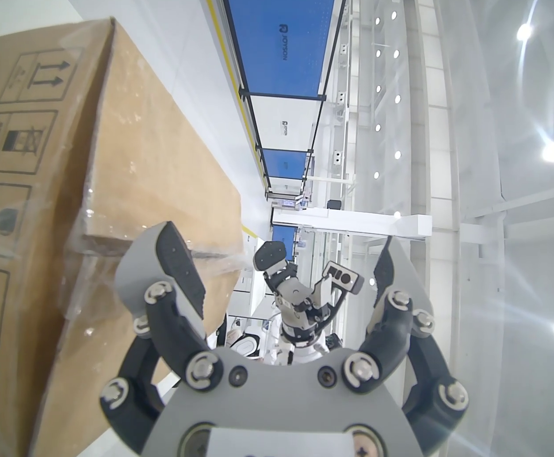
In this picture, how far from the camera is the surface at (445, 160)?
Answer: It's about 4.36 meters away.
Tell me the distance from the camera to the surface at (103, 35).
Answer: Around 0.10 meters.
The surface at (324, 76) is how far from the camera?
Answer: Estimated at 2.48 meters.
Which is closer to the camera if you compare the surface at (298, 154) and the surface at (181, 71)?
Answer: The surface at (181, 71).
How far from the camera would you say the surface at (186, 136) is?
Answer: 0.19 meters from the camera.
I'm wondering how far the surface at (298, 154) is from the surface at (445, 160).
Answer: It's about 3.27 meters.
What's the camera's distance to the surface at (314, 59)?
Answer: Maybe 2.23 meters.
